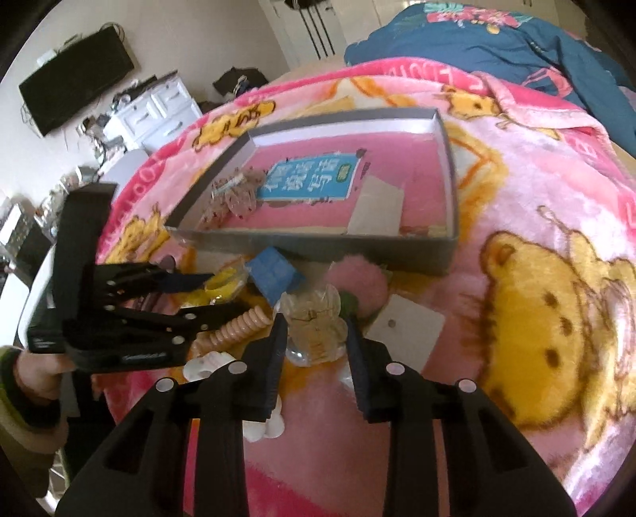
Comparing point (x=179, y=161) and point (x=196, y=94), the more distant object is point (x=196, y=94).
The distance separating point (x=118, y=355) and point (x=242, y=292) is roughly 0.118 metres.
The Euclidean distance from point (x=175, y=393) to point (x=179, y=161) measures 0.565 metres.
Seen from the camera, of point (x=242, y=292) and point (x=228, y=263) the further one is point (x=228, y=263).
Measured from the camera, point (x=230, y=131) is 0.481 metres away.
The z-distance from the camera to point (x=175, y=393) is 0.060 metres.
